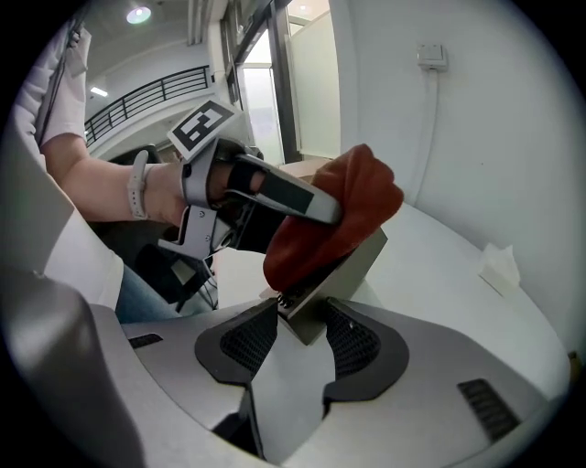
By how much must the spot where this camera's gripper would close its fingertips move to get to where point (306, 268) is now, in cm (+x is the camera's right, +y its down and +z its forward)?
(1.5, -1.8, 2.6)

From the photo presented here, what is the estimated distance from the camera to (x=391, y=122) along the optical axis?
34.7cm

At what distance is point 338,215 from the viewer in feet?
0.43

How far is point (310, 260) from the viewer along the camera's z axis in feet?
0.43

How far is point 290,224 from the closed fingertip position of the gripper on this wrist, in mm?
69

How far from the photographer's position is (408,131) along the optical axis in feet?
1.03

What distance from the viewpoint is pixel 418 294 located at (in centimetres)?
19.4

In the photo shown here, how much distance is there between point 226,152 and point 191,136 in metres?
0.04

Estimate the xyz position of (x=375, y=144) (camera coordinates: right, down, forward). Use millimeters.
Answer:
(301, -341, 439)

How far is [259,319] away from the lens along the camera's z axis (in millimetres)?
63

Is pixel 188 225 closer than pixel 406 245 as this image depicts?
Yes

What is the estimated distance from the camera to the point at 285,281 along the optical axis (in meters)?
0.14

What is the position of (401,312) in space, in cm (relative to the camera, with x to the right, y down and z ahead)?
(17.6, 13.5, 18.2)

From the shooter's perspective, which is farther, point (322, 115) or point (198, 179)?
point (322, 115)

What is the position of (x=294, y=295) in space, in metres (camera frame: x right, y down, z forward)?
(-0.003, 0.056, 0.116)

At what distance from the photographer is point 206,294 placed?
1.09 m

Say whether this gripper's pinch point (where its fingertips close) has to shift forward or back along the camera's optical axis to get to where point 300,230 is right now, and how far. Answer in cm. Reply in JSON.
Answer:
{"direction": "forward", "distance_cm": 2.7}

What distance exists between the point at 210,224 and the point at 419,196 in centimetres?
58.2

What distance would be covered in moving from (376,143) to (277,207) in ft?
1.80

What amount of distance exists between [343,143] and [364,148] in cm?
54.4

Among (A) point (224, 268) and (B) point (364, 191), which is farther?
(A) point (224, 268)

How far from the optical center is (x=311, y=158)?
4.378 feet

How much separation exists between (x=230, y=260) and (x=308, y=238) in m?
0.27

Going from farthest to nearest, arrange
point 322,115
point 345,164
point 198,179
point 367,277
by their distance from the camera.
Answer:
point 322,115
point 367,277
point 345,164
point 198,179

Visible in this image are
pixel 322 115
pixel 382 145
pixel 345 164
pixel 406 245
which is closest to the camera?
pixel 345 164

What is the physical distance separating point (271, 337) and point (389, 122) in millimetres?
629

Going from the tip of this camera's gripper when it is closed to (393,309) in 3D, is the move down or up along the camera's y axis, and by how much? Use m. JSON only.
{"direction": "down", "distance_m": 0.078}
